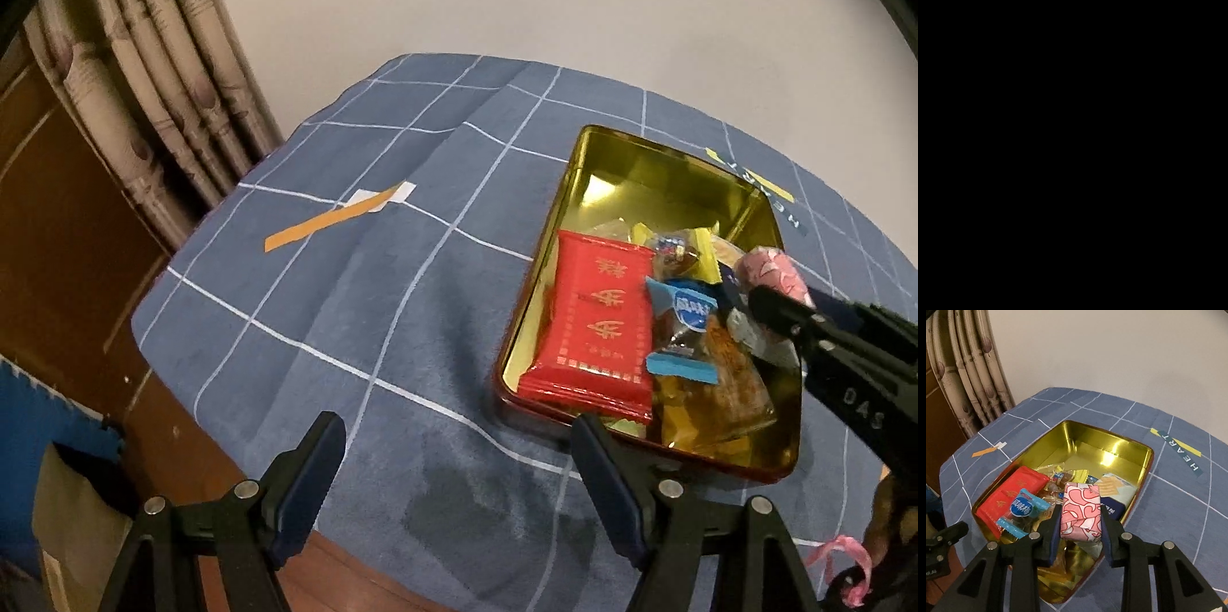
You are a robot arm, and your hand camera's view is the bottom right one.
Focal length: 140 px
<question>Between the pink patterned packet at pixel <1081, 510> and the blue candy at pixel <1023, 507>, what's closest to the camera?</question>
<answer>It's the pink patterned packet.</answer>
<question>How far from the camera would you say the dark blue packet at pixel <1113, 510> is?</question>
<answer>Looks like 15.0 cm.</answer>
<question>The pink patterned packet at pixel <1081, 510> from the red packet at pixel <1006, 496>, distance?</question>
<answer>Close to 11.6 cm.</answer>
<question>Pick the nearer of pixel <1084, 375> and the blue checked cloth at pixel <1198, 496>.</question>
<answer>That would be the blue checked cloth at pixel <1198, 496>.</answer>
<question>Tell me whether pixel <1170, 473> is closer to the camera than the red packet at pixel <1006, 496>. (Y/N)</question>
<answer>N</answer>
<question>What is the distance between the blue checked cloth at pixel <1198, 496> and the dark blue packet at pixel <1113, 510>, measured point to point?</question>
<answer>They're about 17.0 cm apart.</answer>
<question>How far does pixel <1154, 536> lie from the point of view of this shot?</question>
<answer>The camera is 15.2 cm from pixel <1154, 536>.</answer>
